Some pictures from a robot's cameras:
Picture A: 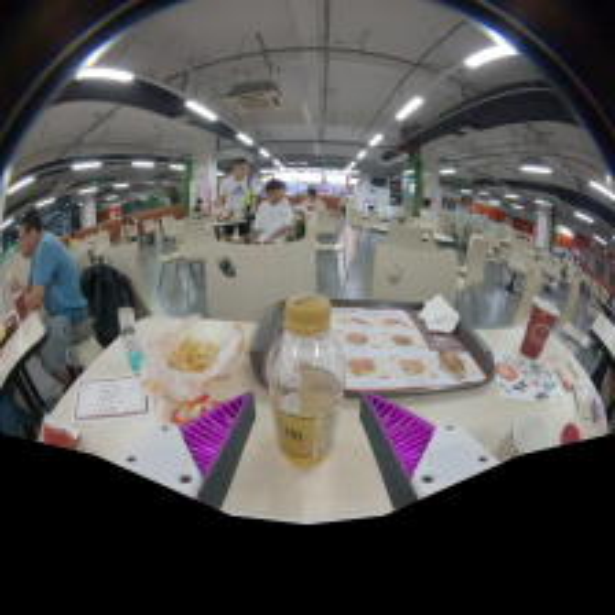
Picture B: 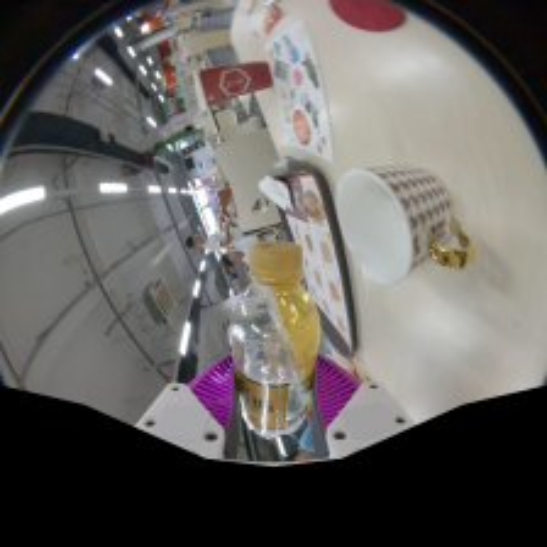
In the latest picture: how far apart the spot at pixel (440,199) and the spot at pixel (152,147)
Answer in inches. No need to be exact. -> 285 in
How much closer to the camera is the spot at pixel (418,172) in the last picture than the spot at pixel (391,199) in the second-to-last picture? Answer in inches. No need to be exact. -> 245 in
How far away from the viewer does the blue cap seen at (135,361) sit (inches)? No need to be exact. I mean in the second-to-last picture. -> 12 in
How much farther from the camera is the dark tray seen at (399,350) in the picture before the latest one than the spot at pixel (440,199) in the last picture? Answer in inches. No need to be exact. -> 12 in
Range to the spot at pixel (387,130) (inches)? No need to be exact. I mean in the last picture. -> 5 in
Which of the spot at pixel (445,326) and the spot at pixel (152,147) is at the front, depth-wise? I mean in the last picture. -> The spot at pixel (445,326)
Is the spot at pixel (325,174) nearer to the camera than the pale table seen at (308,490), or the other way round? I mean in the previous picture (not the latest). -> The pale table seen at (308,490)
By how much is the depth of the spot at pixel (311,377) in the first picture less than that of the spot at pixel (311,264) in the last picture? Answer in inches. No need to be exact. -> 13 in
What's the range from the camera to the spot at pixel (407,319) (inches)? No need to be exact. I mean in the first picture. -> 20 in
